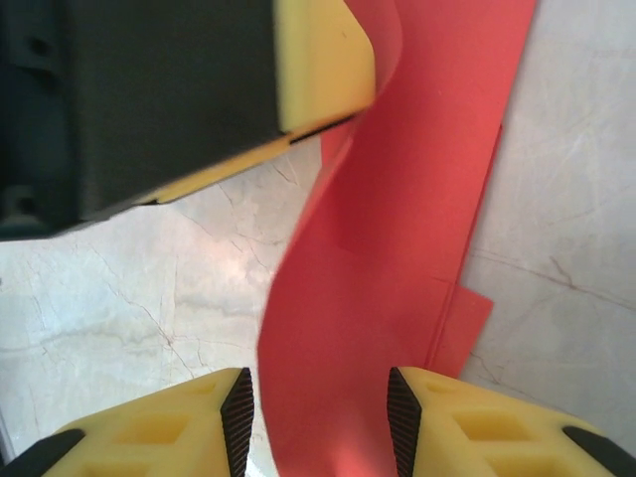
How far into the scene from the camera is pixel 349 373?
0.120 meters

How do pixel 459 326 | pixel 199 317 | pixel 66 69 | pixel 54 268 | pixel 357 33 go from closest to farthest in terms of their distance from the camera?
pixel 66 69, pixel 357 33, pixel 459 326, pixel 199 317, pixel 54 268

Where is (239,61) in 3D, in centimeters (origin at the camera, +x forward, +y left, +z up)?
(6.3, 1.2, 2.9)

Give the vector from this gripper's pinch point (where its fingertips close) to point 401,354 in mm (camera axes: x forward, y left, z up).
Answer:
(19, -24, 2)

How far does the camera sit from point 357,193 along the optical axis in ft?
0.397

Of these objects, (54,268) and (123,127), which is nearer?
(123,127)

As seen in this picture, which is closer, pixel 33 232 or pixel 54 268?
pixel 33 232

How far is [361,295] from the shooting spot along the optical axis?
4.71 inches

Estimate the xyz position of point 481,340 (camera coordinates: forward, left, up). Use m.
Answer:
(0.100, -0.043, -0.026)

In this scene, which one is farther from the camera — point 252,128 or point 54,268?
point 54,268

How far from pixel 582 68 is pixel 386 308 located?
7.8cm

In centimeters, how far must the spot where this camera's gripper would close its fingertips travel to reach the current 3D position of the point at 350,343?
3.0

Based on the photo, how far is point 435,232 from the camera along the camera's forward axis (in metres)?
0.108

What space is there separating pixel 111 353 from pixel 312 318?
123 mm

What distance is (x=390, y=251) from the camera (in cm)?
11.5

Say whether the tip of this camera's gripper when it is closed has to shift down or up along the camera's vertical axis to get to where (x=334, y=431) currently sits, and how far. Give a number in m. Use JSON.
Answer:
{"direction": "down", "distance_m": 0.025}

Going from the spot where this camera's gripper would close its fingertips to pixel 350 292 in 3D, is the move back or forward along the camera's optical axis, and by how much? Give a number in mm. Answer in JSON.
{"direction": "forward", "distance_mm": 29}

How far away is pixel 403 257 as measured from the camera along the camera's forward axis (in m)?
0.113

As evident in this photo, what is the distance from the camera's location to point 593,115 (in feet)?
0.297

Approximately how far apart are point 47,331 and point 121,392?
87 millimetres

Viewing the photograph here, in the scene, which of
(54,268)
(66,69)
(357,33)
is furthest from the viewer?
(54,268)

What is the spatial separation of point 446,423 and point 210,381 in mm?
47

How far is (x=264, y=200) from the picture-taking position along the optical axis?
0.478ft

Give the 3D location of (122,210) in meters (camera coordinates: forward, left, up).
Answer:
(0.066, 0.032, 0.005)

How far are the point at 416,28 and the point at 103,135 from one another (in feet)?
0.306

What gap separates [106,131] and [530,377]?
0.103 metres

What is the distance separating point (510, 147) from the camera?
10.0 cm
